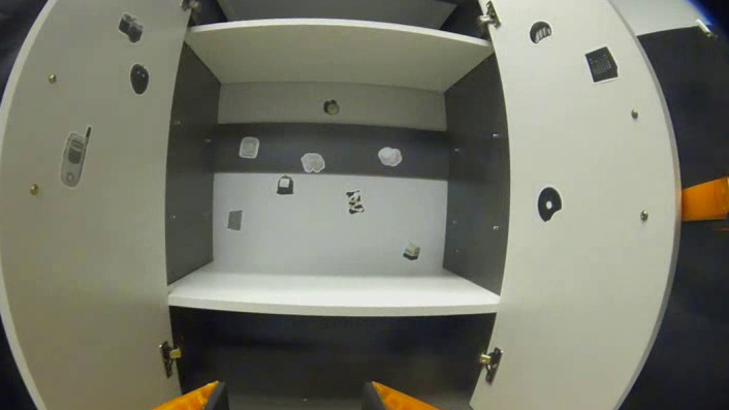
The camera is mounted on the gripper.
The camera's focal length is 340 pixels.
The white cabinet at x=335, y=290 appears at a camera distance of 17.8in.
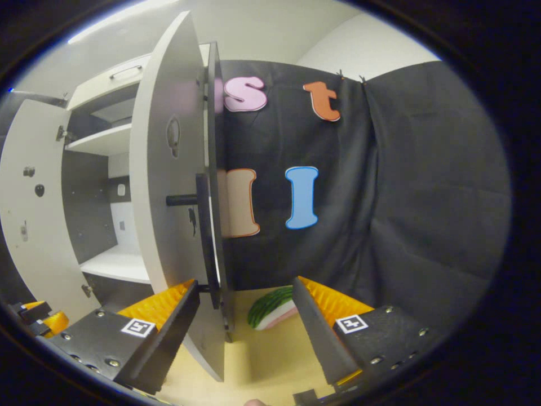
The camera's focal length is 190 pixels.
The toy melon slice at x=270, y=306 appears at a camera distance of 20.4in.
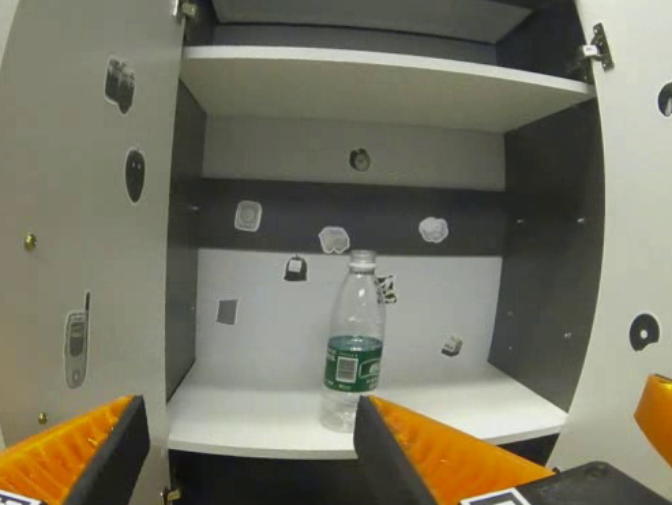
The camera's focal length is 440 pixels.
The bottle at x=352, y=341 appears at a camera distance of 17.7in.
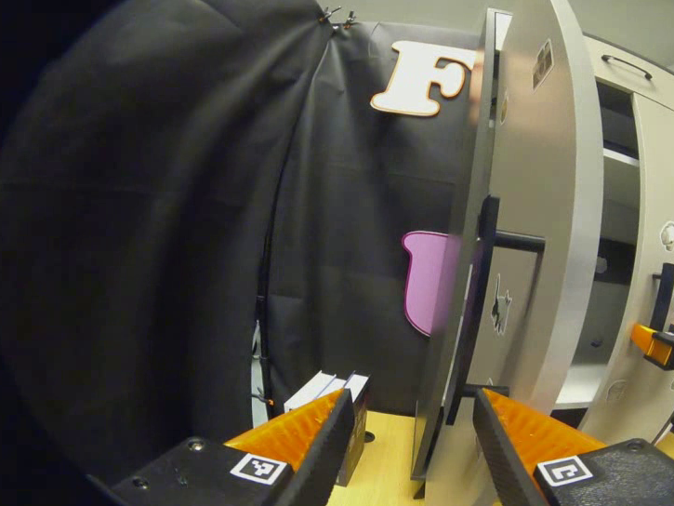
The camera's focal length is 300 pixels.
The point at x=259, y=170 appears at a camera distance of 25.1in.
